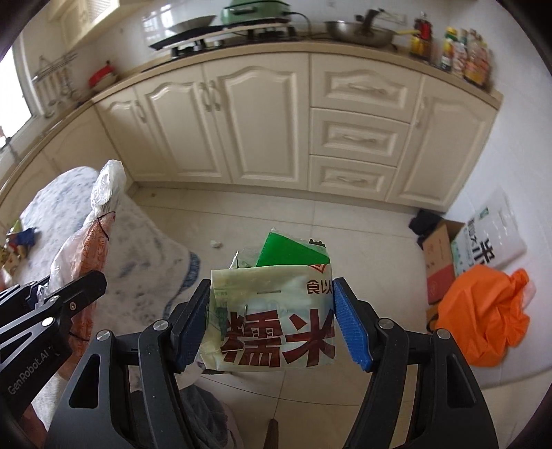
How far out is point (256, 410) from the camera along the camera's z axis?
55.1 centimetres

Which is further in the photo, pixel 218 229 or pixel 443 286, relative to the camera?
pixel 218 229

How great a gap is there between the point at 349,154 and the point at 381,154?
0.142 meters

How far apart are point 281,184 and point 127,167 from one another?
104.1 cm

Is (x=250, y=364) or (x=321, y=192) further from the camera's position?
(x=321, y=192)

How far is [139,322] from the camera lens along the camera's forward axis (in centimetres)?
25.5

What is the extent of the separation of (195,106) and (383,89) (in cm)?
74.5

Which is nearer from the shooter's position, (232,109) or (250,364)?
(250,364)

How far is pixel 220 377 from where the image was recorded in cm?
63.5

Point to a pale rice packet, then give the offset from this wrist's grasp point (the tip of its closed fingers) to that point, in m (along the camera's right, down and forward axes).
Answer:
(276,321), offset (0.002, 0.008, -0.036)

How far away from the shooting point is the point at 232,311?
0.096 metres

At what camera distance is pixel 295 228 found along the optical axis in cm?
101.4

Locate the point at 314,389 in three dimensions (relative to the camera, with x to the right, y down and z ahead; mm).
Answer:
(156, 577, 586)

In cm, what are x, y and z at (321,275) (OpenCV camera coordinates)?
(2.5, 2.4, 10.2)

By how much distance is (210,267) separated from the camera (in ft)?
3.013

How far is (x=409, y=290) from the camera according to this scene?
761 millimetres

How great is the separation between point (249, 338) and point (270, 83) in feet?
2.581

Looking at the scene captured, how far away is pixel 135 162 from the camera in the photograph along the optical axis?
1117 millimetres
